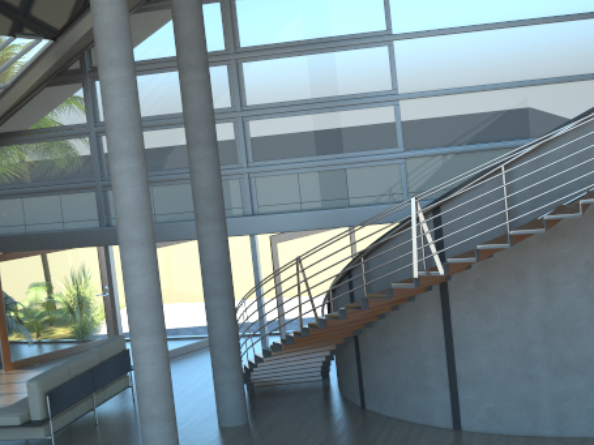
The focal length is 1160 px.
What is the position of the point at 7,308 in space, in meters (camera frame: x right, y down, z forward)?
(-4.86, 1.45, 19.49)

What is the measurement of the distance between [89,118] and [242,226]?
10.4ft

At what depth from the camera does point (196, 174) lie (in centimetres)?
1407

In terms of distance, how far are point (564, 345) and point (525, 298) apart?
0.64 m

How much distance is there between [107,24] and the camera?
459 inches

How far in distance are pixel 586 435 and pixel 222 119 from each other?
26.9 ft

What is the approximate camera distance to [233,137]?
18.1 meters

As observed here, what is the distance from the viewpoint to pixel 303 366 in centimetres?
1538

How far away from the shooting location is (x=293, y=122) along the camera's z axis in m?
17.8

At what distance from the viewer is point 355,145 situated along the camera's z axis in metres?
17.7

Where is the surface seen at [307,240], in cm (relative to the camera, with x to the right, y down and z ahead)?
(17, 29, 1832)

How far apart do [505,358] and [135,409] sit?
5.61 metres

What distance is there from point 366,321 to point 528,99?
18.0ft

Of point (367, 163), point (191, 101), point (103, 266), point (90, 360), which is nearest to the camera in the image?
point (191, 101)

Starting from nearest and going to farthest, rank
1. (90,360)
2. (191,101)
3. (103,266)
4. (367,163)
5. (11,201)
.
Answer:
1. (191,101)
2. (90,360)
3. (367,163)
4. (11,201)
5. (103,266)

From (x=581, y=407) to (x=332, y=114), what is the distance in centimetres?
700

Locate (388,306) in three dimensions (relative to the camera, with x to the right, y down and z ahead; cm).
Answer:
(102, 93, 1286)

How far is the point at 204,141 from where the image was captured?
14015mm

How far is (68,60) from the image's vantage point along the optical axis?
1874 centimetres

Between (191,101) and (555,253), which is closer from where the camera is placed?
(555,253)

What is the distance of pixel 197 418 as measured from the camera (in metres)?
14.9

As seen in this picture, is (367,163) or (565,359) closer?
(565,359)

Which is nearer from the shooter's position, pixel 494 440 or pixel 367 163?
pixel 494 440
